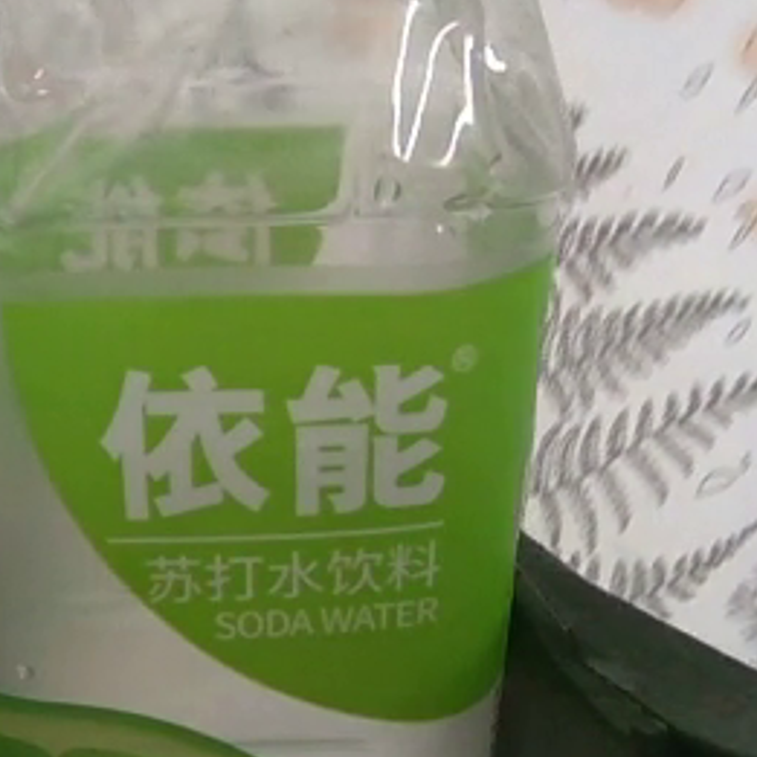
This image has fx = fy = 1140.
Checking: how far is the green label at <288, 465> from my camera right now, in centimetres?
The depth is 8.6 centimetres.
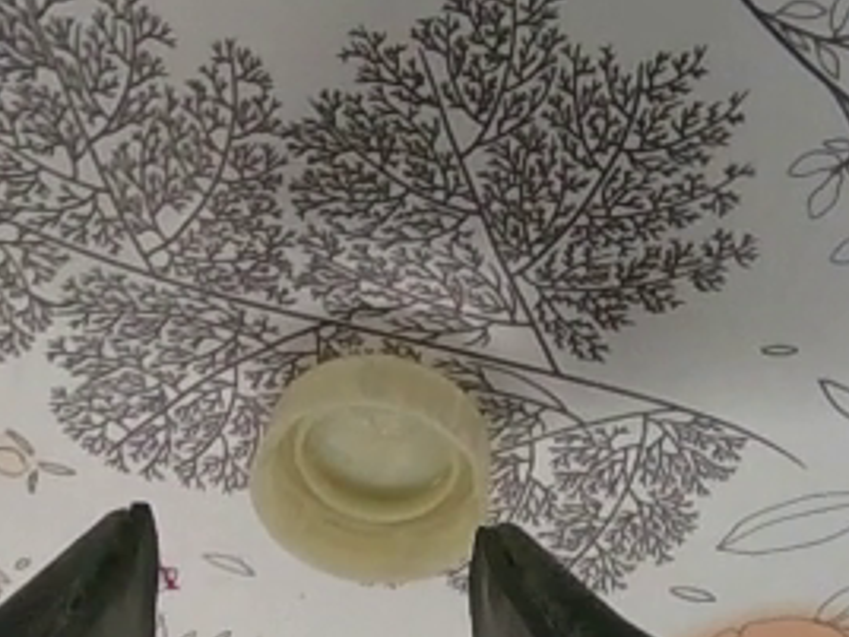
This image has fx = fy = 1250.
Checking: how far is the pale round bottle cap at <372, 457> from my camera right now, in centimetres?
The depth is 16.6 centimetres.
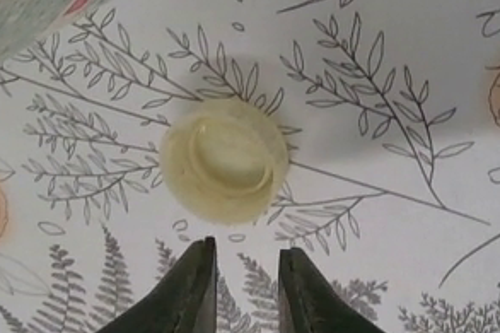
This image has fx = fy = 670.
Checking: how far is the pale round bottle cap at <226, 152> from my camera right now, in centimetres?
The depth is 17.1 centimetres.
